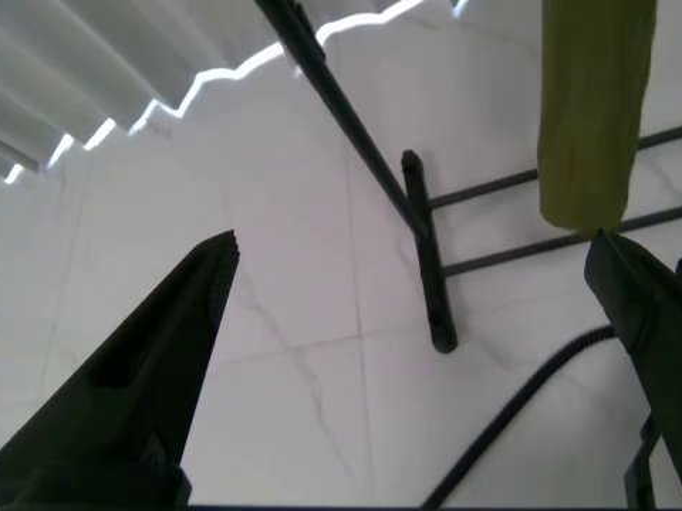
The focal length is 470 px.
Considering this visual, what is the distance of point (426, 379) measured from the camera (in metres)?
0.760

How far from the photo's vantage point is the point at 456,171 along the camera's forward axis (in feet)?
2.949

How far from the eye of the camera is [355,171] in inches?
39.34

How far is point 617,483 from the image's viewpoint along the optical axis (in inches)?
23.62

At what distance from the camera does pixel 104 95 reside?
130.4 centimetres

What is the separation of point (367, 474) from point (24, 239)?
119.3 cm

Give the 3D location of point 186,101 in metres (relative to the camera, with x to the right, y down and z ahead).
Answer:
(-0.427, -0.431, 1.330)

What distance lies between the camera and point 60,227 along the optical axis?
1.325 meters

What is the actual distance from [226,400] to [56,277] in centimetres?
66.4

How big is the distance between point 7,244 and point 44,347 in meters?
0.417

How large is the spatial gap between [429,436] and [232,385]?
1.289 feet

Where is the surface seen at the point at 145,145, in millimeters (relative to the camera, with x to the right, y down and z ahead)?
(-537, -305, 1325)

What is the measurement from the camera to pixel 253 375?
89.3 centimetres

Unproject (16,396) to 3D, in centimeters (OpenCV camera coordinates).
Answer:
(-74.8, 32.8, 112.2)

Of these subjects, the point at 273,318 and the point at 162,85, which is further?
the point at 162,85

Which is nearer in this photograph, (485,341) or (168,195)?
(485,341)

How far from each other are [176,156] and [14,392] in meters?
0.679

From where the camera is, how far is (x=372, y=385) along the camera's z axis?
79.2cm

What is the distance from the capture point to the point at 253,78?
4.149 ft

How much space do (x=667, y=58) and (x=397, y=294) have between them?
0.667 m

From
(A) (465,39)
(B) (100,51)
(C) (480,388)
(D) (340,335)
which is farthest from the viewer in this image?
(B) (100,51)

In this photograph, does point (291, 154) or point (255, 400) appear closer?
point (255, 400)

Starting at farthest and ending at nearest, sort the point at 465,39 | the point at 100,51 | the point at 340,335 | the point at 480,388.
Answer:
the point at 100,51 > the point at 465,39 > the point at 340,335 > the point at 480,388
